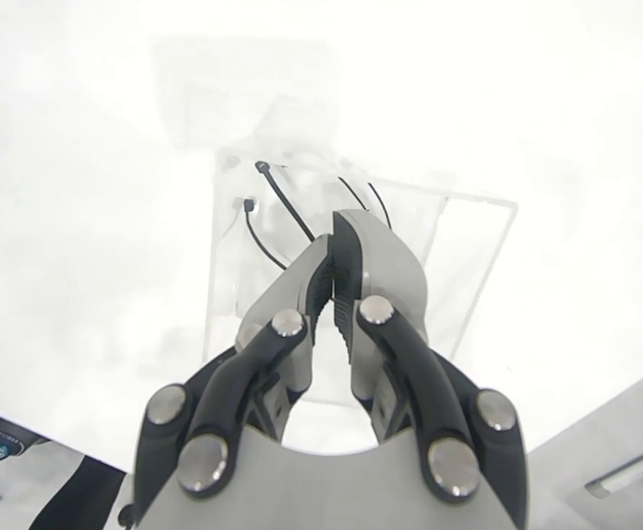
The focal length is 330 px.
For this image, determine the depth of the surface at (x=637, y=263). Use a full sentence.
The estimated depth of the surface at (x=637, y=263) from the camera is 16.1cm.
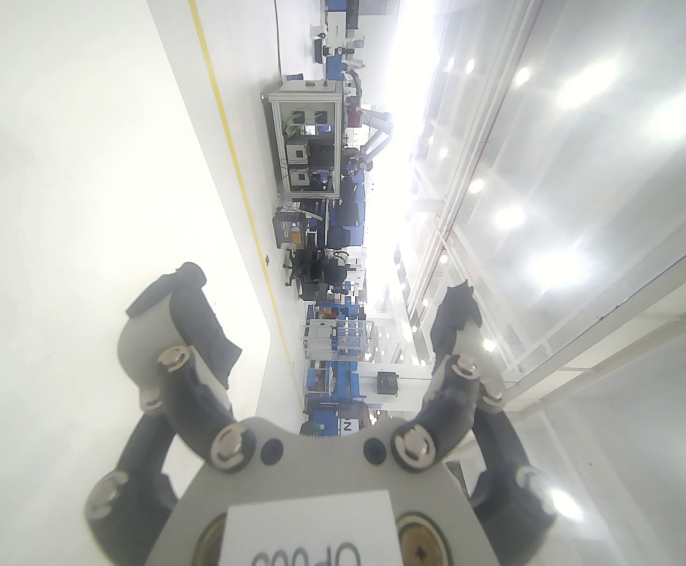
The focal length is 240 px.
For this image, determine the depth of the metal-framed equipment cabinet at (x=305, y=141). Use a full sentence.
The estimated depth of the metal-framed equipment cabinet at (x=305, y=141) from the camera is 316.6cm.
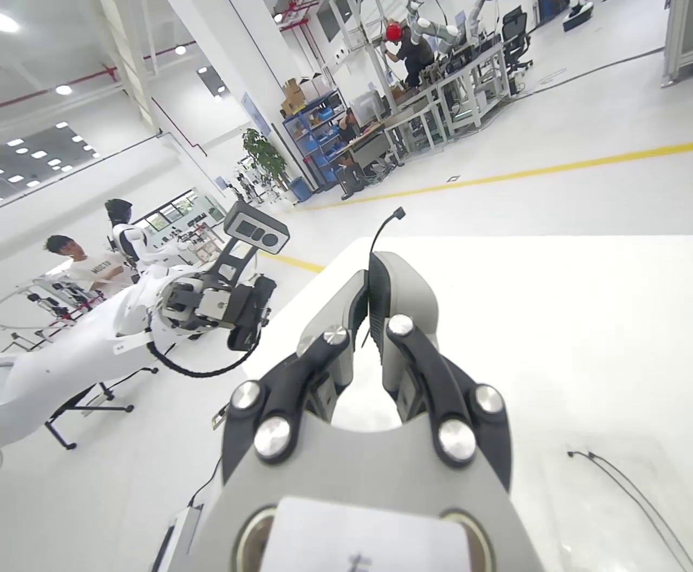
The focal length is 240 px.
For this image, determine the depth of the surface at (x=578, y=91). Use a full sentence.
The estimated depth of the surface at (x=578, y=91) from the camera is 284.2cm.
